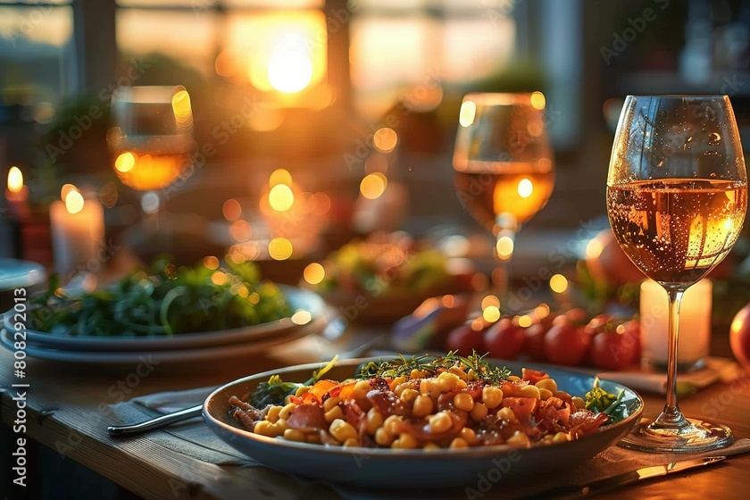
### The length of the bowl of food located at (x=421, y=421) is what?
Roughly 250 millimetres at its longest.

